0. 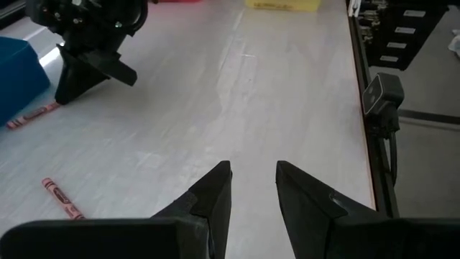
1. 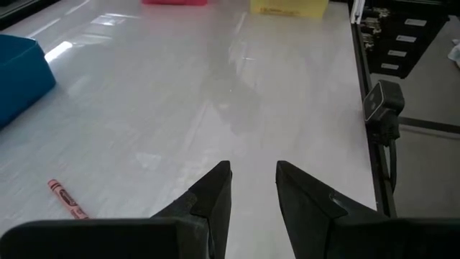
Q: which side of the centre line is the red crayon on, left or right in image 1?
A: left
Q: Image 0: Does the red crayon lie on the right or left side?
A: left
